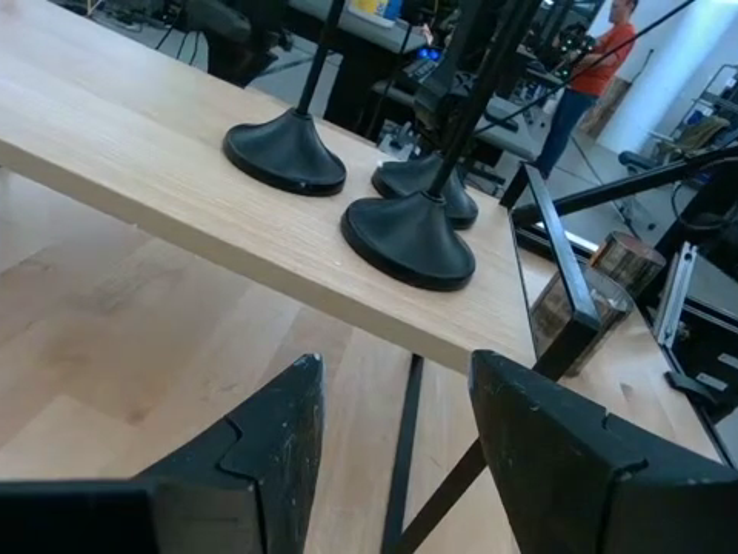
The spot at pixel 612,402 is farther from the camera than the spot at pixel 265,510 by 43.1 centimeters.
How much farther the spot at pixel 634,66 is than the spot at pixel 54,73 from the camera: 439.5 centimeters.
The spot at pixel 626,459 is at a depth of 6.1 centimeters.
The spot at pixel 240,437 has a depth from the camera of 6.7 centimeters.
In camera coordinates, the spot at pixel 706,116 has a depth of 468.7 centimeters.
